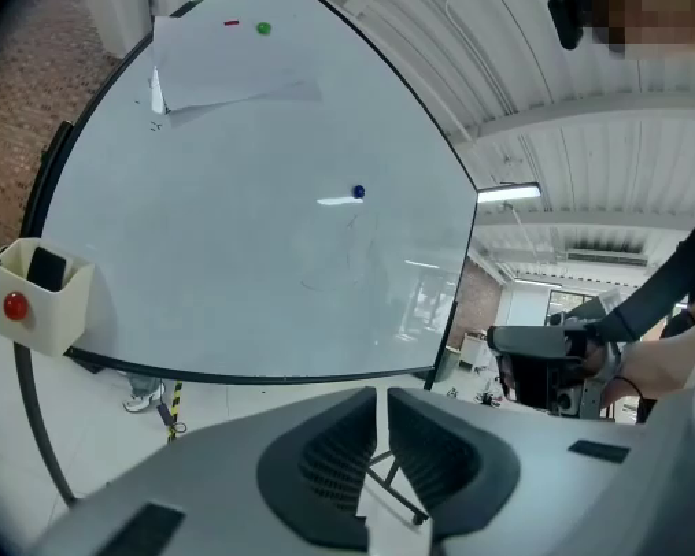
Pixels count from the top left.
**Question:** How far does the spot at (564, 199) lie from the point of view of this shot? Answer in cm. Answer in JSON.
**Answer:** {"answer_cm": 199.7}

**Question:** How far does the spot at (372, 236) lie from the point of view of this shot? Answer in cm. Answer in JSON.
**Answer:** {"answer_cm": 54.7}

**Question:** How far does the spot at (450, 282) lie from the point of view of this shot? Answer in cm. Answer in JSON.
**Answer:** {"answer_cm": 85.4}

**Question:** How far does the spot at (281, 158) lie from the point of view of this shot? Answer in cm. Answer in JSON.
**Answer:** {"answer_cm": 37.5}

